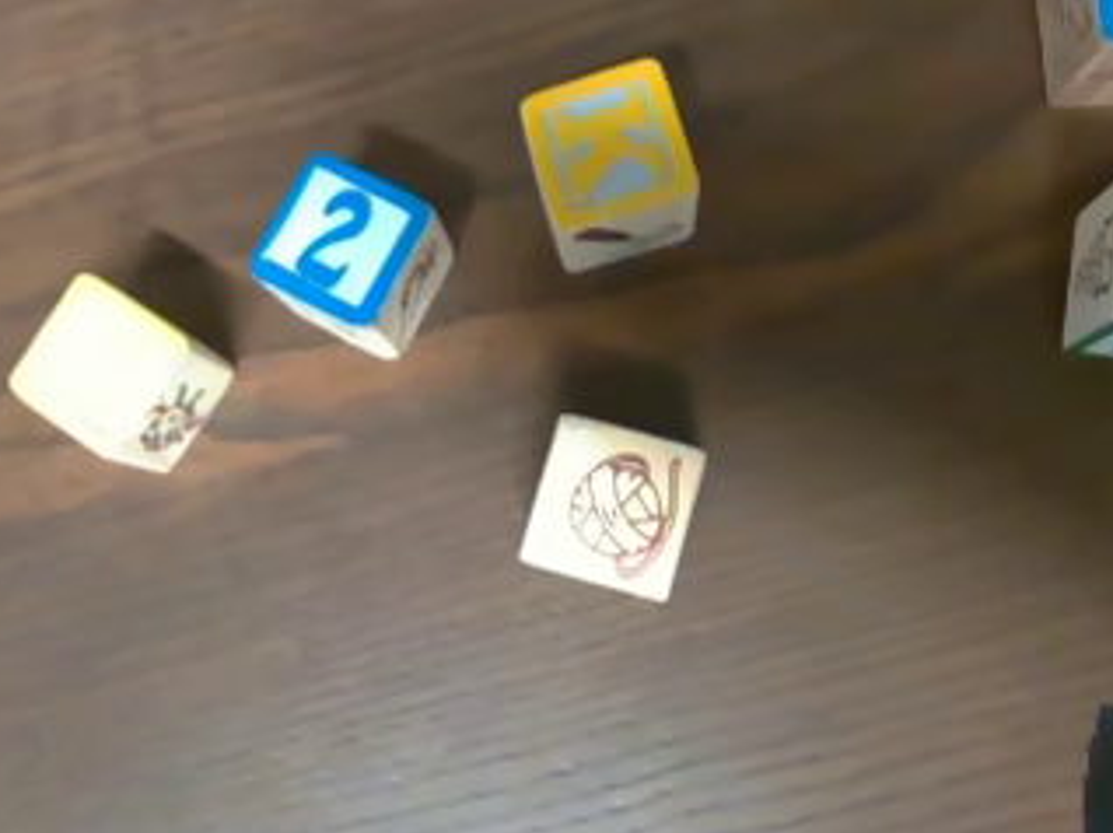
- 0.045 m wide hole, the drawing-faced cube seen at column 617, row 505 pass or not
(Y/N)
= Y
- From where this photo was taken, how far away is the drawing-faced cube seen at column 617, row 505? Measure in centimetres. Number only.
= 22.2
